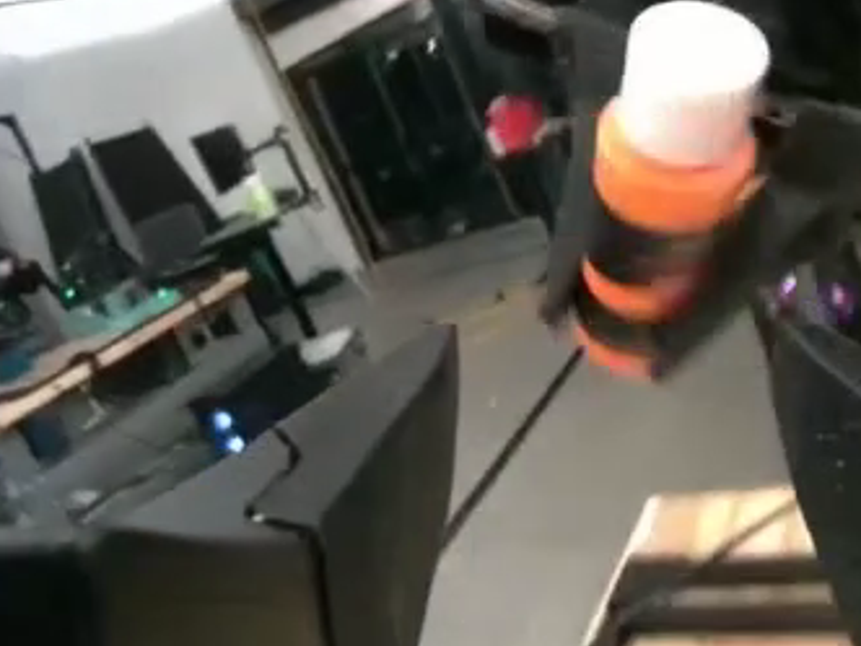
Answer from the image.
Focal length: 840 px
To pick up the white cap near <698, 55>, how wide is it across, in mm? roughly 24 millimetres
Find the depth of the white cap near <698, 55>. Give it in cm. roughly 15.5 centimetres
